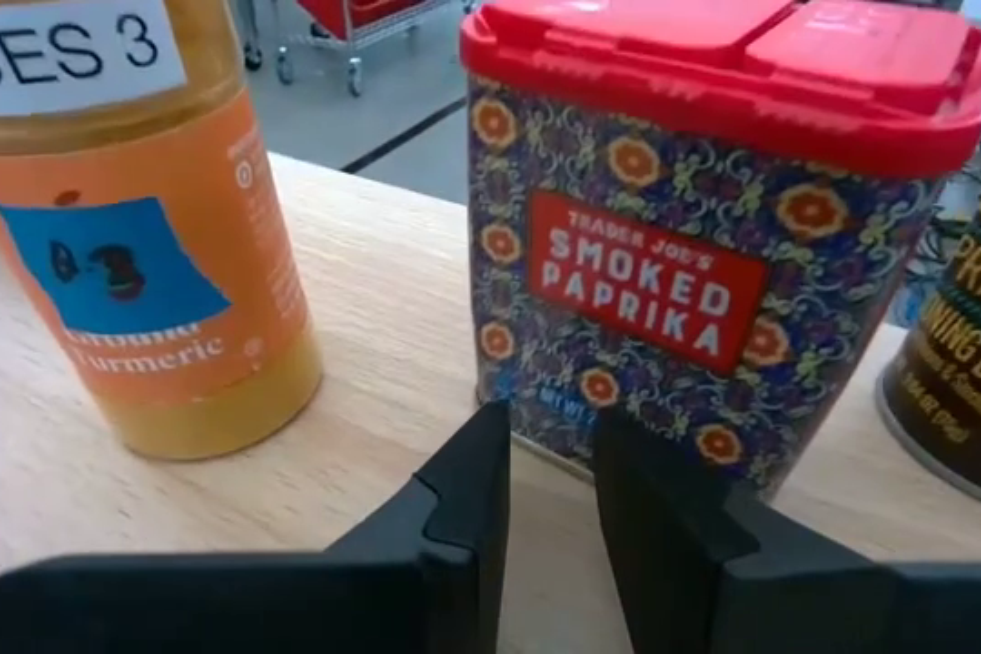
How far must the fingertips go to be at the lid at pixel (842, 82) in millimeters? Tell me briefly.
71 mm in a straight line.

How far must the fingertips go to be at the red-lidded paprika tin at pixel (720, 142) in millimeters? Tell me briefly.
61 mm in a straight line.

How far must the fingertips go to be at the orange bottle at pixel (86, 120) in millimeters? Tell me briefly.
86 mm in a straight line.

